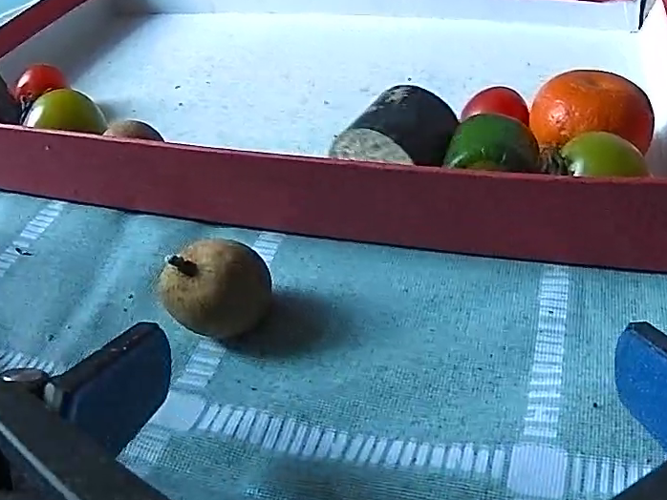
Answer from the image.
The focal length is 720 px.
If you swept your eyes down from the top edge of the picture, which of the green tomato located at (x=63, y=107) or the small brown fruit located at (x=217, y=283) would you come to first?
The green tomato.
If the robot exchanged the positions of the green tomato located at (x=63, y=107) and the small brown fruit located at (x=217, y=283), would the green tomato located at (x=63, y=107) appear on the left or right of the small brown fruit located at (x=217, y=283)?
Right.
If a tool sweeps the green tomato located at (x=63, y=107) rightward in the camera image, does the green tomato located at (x=63, y=107) get closer to the small brown fruit located at (x=217, y=283)?
Yes.
